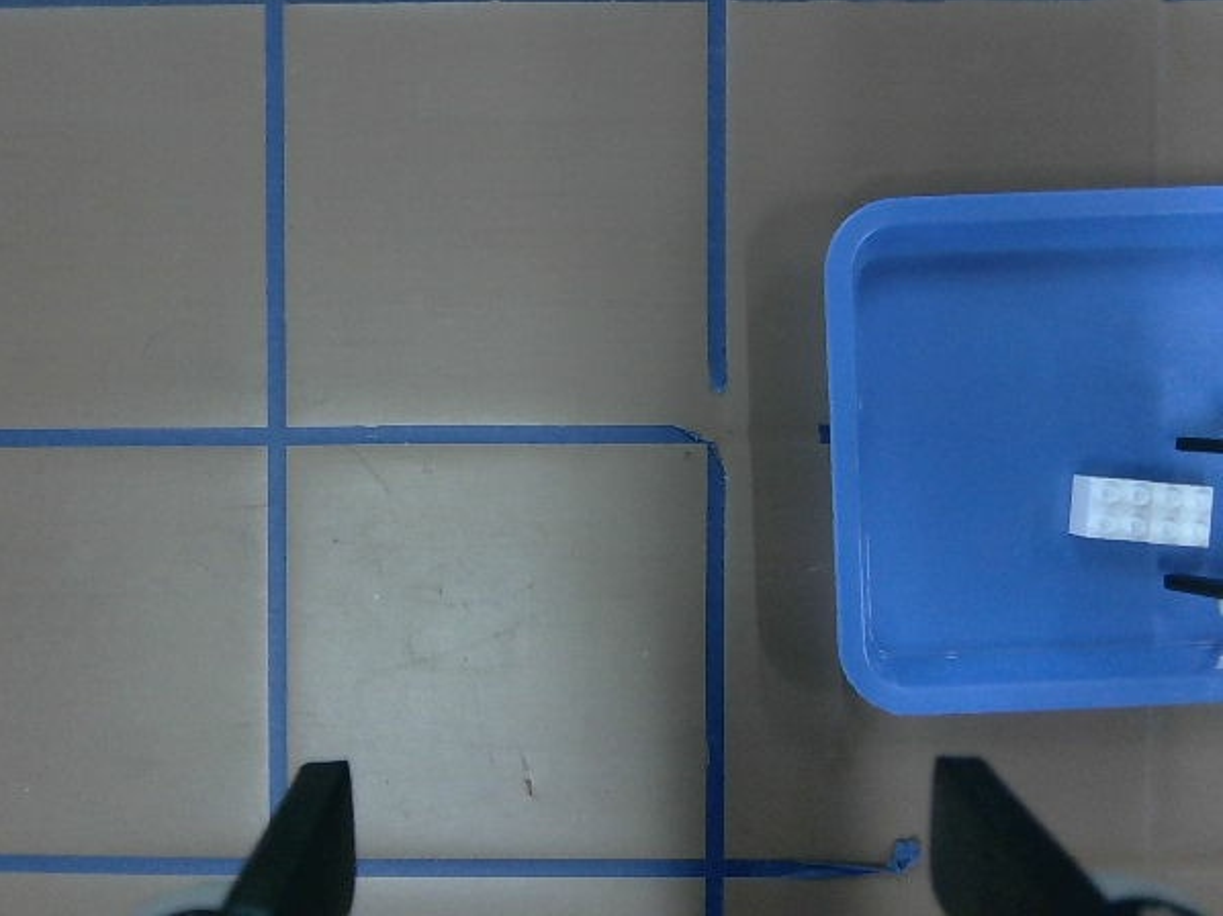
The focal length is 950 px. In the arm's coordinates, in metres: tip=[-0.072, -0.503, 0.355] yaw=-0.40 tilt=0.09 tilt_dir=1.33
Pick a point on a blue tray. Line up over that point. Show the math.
Blue tray: pixel (1025, 342)
Going straight down, the gripper lands at: (607, 524)
Offset right in the picture ≈ 0.228 m
Offset up in the picture ≈ 0.098 m
Picture right, in the arm's axes = (cos(yaw), sin(yaw)) = (cos(-0.40), sin(-0.40)) = (0.921, -0.389)
Picture up, in the arm's axes = (-sin(yaw), cos(yaw)) = (0.389, 0.921)
Move = offset right × picture right + offset up × picture up = 0.228 × (0.921, -0.389) + 0.098 × (0.389, 0.921) = (0.248, 0.002) m
Goal = tip + move = (-0.072, -0.503) + (0.248, 0.002) = (0.176, -0.501) m
Distance to move = √(0.248² + 0.002²) = 0.248 m
Already lined up (within 0.02 m)? 0.248 ≥ 0.02, so no
